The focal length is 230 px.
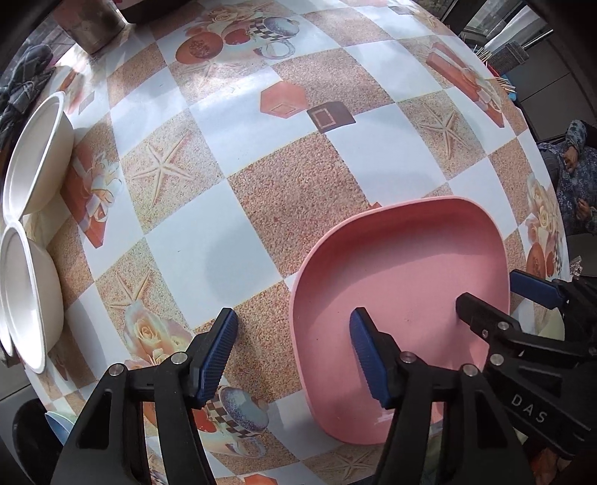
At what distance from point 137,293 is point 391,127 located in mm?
227

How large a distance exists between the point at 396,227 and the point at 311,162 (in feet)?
0.224

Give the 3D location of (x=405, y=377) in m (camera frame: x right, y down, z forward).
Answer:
(0.039, 0.043, 0.065)

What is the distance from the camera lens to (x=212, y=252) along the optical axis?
0.146 metres

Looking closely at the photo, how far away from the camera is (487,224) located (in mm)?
118

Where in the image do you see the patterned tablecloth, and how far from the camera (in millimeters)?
(284, 179), 143 millimeters

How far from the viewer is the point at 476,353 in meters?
0.125

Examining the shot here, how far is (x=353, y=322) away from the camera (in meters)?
0.120

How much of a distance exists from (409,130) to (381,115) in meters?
0.025

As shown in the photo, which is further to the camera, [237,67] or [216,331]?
[237,67]

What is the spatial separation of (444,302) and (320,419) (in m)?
0.111

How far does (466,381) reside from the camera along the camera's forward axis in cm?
5.5

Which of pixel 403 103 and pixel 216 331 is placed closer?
pixel 216 331

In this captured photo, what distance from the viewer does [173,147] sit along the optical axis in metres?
0.144

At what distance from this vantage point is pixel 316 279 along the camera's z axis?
0.411 feet

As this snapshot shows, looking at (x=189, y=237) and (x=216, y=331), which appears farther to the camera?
(x=189, y=237)

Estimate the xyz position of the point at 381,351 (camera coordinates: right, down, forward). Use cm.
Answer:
(3.4, 3.8, 8.0)

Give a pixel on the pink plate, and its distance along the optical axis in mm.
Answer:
[403, 299], 129 mm

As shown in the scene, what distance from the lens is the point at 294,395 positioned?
14.1 cm
